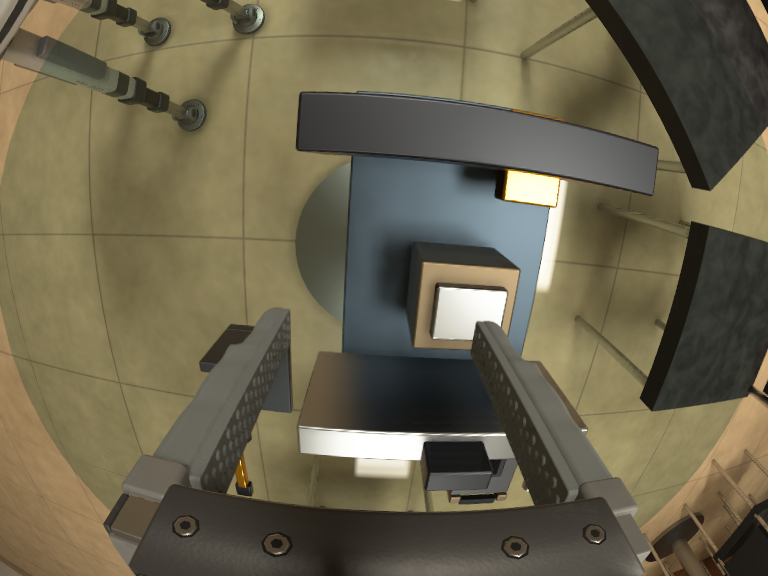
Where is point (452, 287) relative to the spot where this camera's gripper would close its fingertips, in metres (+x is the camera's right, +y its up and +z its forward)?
(0.042, 0.020, 0.061)

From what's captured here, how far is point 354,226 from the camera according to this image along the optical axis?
28.7 centimetres

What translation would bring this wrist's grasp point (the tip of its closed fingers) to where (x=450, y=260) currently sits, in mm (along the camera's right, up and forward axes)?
(43, 37, 73)

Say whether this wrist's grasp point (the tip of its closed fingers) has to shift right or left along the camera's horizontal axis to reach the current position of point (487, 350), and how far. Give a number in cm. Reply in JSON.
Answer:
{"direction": "right", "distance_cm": 4.1}

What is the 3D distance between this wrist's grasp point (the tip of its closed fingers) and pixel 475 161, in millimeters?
93

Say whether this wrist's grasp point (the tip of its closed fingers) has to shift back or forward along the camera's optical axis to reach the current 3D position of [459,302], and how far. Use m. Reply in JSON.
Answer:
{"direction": "forward", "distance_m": 0.063}

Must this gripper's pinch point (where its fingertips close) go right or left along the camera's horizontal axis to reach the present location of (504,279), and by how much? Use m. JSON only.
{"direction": "right", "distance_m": 0.078}

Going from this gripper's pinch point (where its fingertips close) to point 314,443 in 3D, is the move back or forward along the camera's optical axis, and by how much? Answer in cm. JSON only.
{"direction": "forward", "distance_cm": 6.1}

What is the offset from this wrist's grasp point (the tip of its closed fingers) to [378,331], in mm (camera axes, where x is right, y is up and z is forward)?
(-4, -16, 148)

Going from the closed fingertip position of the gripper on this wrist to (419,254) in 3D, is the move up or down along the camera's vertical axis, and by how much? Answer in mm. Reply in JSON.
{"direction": "up", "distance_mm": 41}

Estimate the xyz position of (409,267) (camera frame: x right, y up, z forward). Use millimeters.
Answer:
(20, 16, 298)

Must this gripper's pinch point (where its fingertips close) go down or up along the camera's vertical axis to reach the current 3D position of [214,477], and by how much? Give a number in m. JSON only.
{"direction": "down", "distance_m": 0.024}

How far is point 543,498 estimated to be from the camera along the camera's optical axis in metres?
0.082

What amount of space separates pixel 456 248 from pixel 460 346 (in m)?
0.072

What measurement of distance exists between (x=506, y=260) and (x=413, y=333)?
81 mm

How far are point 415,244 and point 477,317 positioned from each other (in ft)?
0.250

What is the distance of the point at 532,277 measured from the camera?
11.87 inches

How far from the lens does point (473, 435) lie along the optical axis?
0.749ft

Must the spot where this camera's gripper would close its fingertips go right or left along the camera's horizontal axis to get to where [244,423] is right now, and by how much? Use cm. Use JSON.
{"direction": "left", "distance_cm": 3.9}

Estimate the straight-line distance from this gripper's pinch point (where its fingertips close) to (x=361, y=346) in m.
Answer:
0.156
